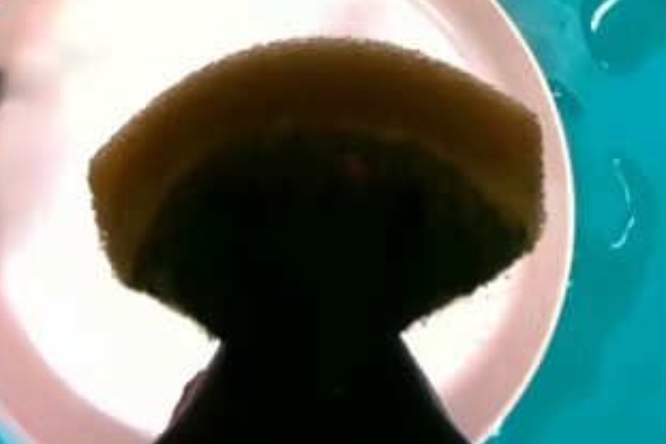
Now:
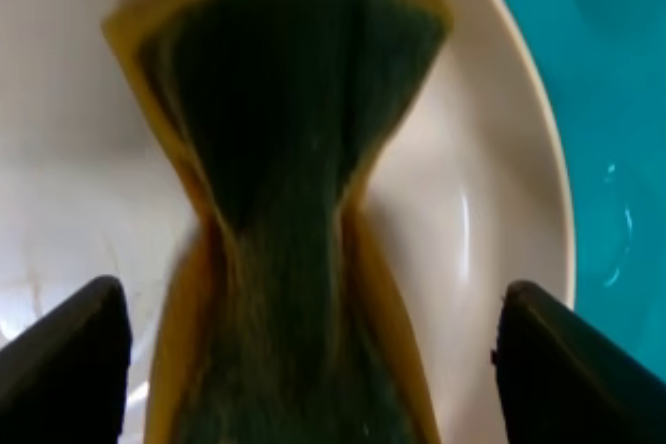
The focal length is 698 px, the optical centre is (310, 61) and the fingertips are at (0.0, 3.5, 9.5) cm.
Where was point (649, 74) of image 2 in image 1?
[645, 101]
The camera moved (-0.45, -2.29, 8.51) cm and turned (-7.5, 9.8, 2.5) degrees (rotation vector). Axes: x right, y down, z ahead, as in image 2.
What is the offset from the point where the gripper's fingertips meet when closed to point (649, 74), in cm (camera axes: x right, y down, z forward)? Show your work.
Match in image 1: (645, 101)
Lens distortion: small
Without the rotation = (645, 101) rotated by (7.5, -9.8, -2.5) degrees = (508, -2)
Disparity in x = 508 - 649 = -141 px
Pixels from centre = 508 - 310 = 198 px
Depth = (focal length * move right - pixels from centre * move ahead) / disparity = (698 * (-0.45) - 198 * 8.51) / (-141) = (-314.1 - 1684.98) / (-141) = -1999.08 / (-141) = 14.2 cm
Right of the camera = (x - centre x) * depth / focal length = (649 - 310) * 14.2 / 698 = 6.9 cm
Down from the camera = (y - centre y) * depth / focal length = (74 - 61) * 14.2 / 698 = 0.3 cm
From the fingertips = (right, down, depth) - fingertips = (6.9, 0.3, 14.2) - (0.0, 3.5, 9.5) = (6.9, -3.2, 4.7) cm
Between the fingers? no
